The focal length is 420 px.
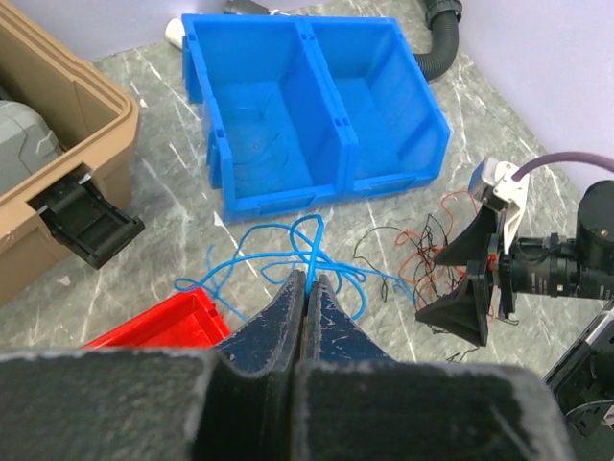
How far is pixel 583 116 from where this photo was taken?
71.1 cm

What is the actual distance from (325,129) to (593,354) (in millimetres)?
504

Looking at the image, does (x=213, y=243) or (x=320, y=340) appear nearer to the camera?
(x=320, y=340)

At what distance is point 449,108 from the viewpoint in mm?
727

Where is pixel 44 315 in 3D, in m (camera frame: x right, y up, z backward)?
(-0.270, -0.087, -0.437)

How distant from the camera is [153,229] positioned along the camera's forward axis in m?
0.502

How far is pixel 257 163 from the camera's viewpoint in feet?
1.878

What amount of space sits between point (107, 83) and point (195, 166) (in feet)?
0.636

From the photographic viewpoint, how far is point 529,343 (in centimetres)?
57.6

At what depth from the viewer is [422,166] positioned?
592 mm

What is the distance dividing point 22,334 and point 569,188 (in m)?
0.843

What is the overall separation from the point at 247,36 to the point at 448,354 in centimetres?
49.3

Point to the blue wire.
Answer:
[276, 254]

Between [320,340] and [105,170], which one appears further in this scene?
[105,170]

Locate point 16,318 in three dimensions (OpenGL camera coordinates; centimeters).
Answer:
(-29.3, -8.9, -43.0)

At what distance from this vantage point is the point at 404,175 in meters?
0.563

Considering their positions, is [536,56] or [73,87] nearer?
[73,87]

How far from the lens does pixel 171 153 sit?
1.798 feet
